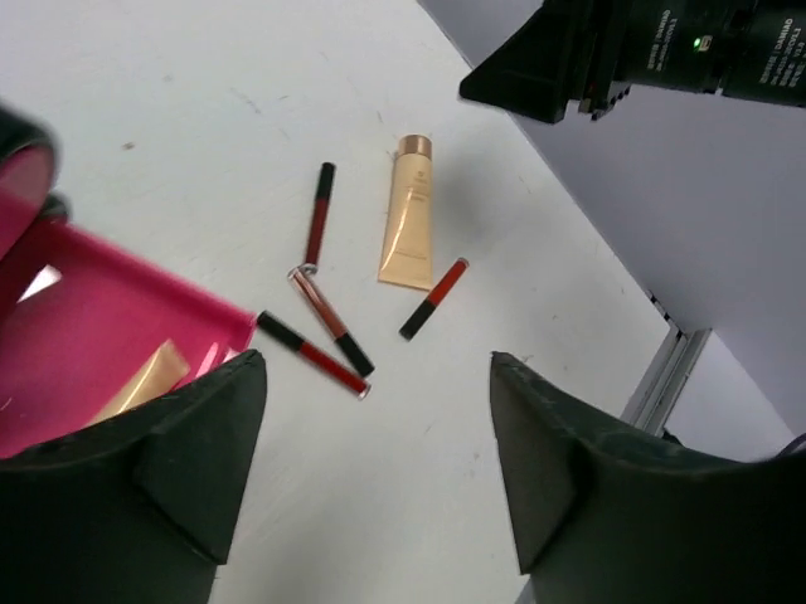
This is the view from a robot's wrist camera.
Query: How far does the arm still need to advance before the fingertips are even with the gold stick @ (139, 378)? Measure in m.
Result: Roughly 0.054 meters.
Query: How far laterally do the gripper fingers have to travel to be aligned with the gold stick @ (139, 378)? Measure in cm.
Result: Roughly 13.1 centimeters left.
